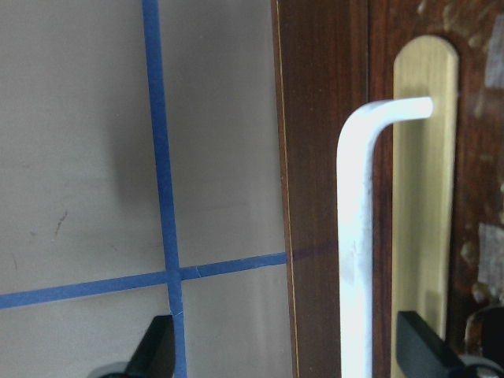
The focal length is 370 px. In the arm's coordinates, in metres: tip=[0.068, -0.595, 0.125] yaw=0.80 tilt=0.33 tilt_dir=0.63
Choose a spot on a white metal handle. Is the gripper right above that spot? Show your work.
White metal handle: pixel (365, 125)
Where the gripper would land: (217, 239)
Offset right in the picture ≈ 0.017 m
Offset up in the picture ≈ 0.084 m
Picture right, in the arm's axes = (cos(yaw), sin(yaw)) = (cos(0.80), sin(0.80)) = (0.697, 0.717)
Picture up, in the arm's axes = (-sin(yaw), cos(yaw)) = (-0.717, 0.697)
Move = offset right × picture right + offset up × picture up = 0.017 × (0.697, 0.717) + 0.084 × (-0.717, 0.697) = (-0.048, 0.071) m
Goal = tip + move = (0.068, -0.595) + (-0.048, 0.071) = (0.020, -0.524) m
Distance to move = √((-0.048)² + 0.071²) = 0.086 m
Lined up (within 0.02 m)? 0.086 ≥ 0.02, so no
